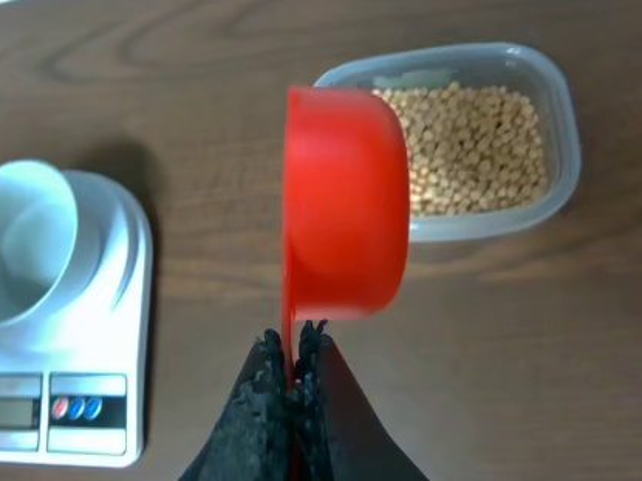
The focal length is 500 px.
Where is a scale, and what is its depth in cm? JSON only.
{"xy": [54, 395], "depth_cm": 37.3}
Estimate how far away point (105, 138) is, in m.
0.463
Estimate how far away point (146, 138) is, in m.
0.451
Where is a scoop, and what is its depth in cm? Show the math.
Position in the image: (347, 184)
Endpoints: (284, 230), (407, 233)
Apparent size = √((407 − 284)² + (233 − 230)²) = 123 px
Physical size ≈ 2.4 cm
Depth = focal length × physical size / apparent size = 500 × 2.4 / 123 = 9.8 cm
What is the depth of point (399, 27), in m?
0.414
